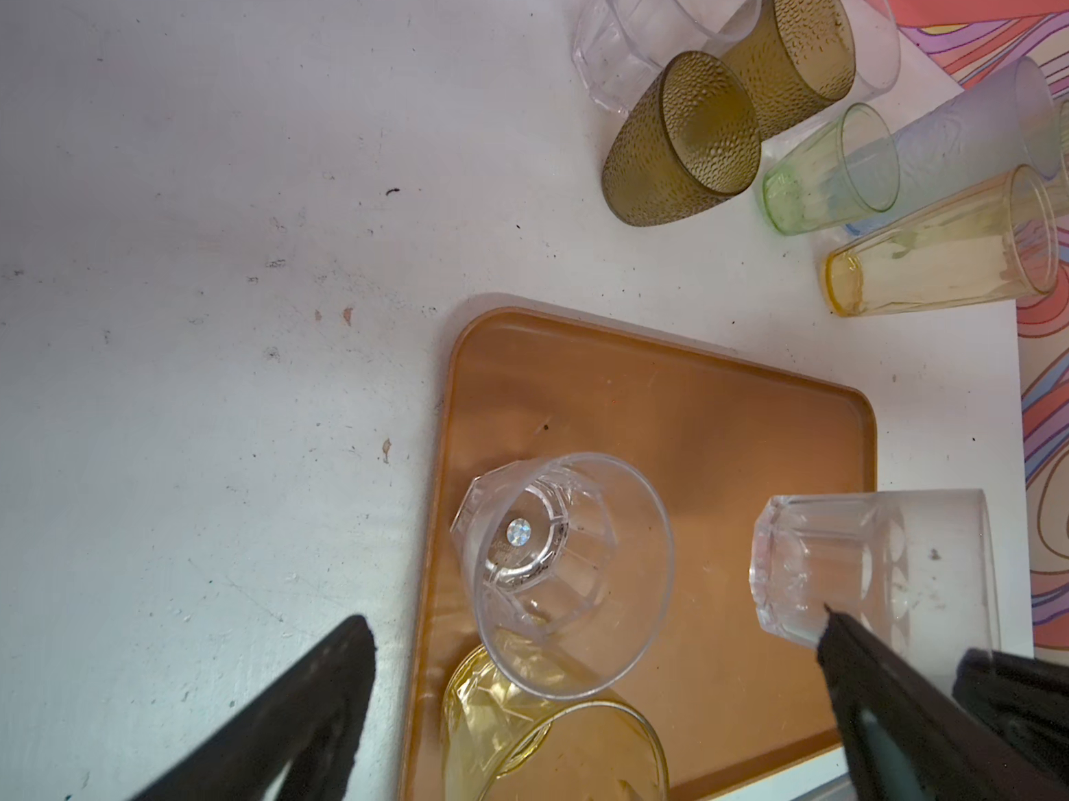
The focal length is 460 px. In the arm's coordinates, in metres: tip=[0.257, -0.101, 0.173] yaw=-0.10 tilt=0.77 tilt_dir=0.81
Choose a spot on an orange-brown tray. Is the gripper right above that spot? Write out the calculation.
Orange-brown tray: at (732, 434)
Going straight down, the gripper lands at: (479, 564)
Error right in the image ≈ 0.213 m
Error up in the image ≈ 0.043 m
Image right, in the arm's axes = (cos(yaw), sin(yaw)) = (cos(-0.10), sin(-0.10)) = (0.995, -0.100)
Image up, in the arm's axes = (-sin(yaw), cos(yaw)) = (0.100, 0.995)
Move = error right × image right + error up × image up = 0.213 × (0.995, -0.100) + 0.043 × (0.100, 0.995) = (0.216, 0.021) m
New position = tip + move = (0.257, -0.101) + (0.216, 0.021) = (0.473, -0.080) m
Length of the move = √(0.216² + 0.021²) = 0.217 m
Lined up (within 0.02 m)? 0.217 ≥ 0.02, so no
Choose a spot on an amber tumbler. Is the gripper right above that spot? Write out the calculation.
Amber tumbler: at (686, 148)
Going straight down, the gripper lands at: (479, 564)
Error right in the image ≈ 0.107 m
Error up in the image ≈ 0.181 m
Image right, in the arm's axes = (cos(yaw), sin(yaw)) = (cos(-0.10), sin(-0.10)) = (0.995, -0.100)
Image up, in the arm's axes = (-sin(yaw), cos(yaw)) = (0.100, 0.995)
Move = error right × image right + error up × image up = 0.107 × (0.995, -0.100) + 0.181 × (0.100, 0.995) = (0.125, 0.169) m
New position = tip + move = (0.257, -0.101) + (0.125, 0.169) = (0.382, 0.068) m
Length of the move = √(0.125² + 0.169²) = 0.210 m
Lined up (within 0.02 m)? 0.210 ≥ 0.02, so no
